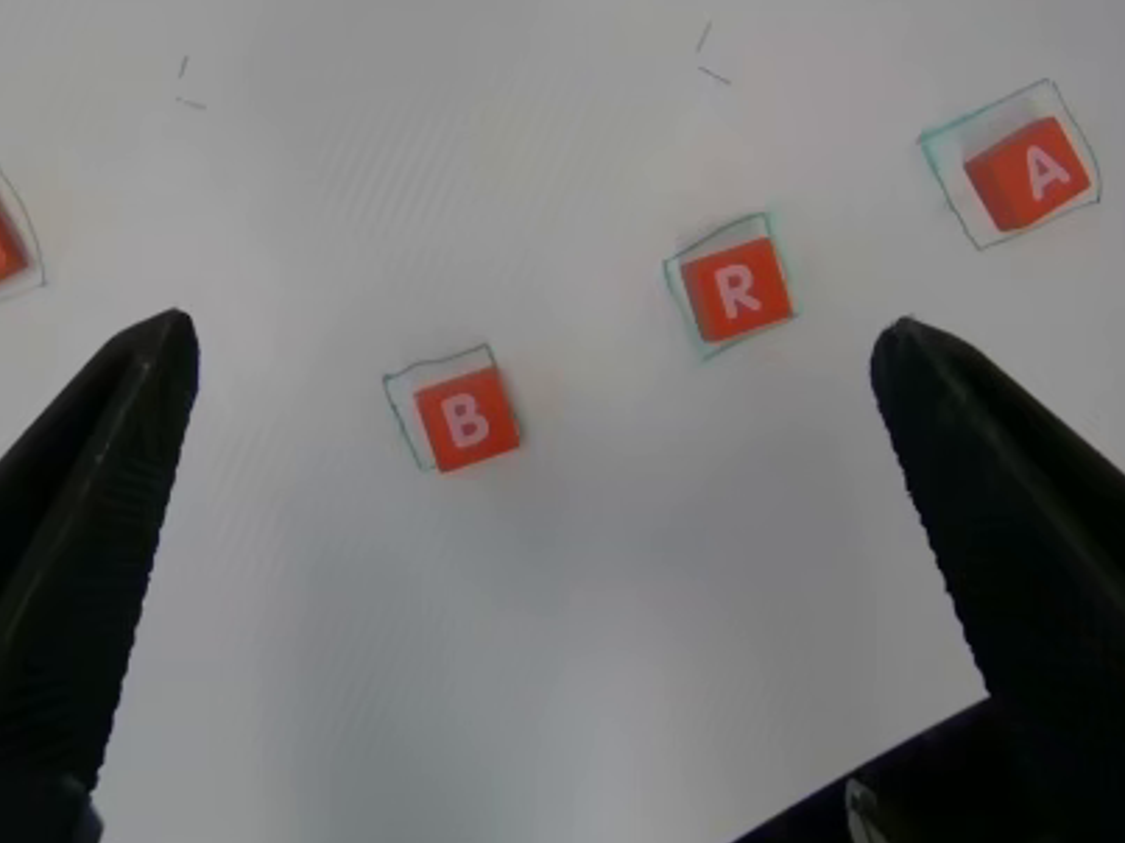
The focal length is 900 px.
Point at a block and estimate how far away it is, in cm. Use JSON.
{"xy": [1028, 174], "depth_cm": 31.7}
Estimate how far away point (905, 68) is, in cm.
32.7
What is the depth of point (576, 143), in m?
0.321
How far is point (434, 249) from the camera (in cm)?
32.0
